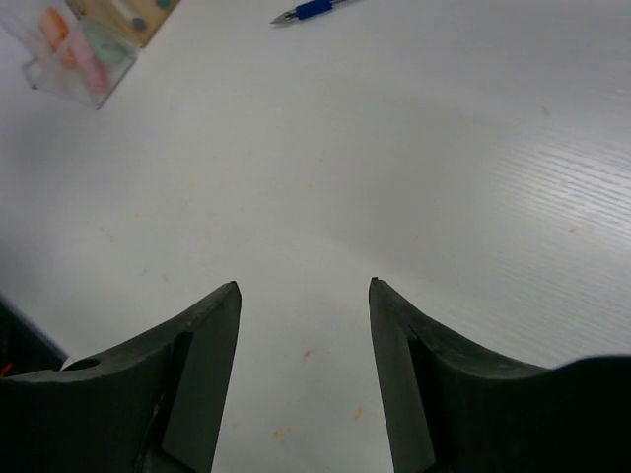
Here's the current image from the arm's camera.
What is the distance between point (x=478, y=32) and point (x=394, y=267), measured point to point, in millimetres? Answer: It's about 168 mm.
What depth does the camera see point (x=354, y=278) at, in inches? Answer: About 10.9 in.
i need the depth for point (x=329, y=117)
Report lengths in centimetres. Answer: 29.8 cm from the camera.
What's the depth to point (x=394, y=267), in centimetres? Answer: That's 26.7 cm.
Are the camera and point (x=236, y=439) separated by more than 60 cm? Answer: nope
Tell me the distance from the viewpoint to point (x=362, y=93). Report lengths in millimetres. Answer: I'd estimate 288 mm.
